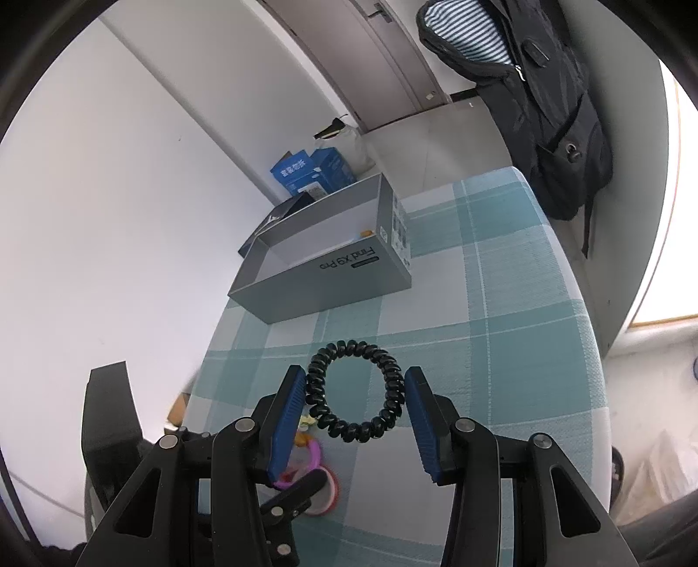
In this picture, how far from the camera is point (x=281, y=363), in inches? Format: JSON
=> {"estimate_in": 10.0}
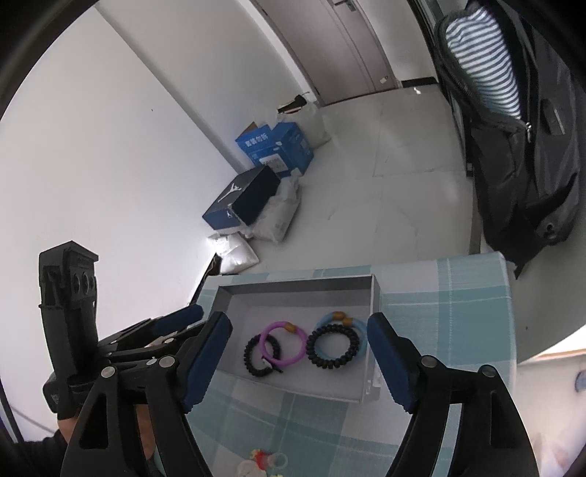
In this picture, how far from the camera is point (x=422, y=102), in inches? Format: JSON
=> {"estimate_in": 47.5}
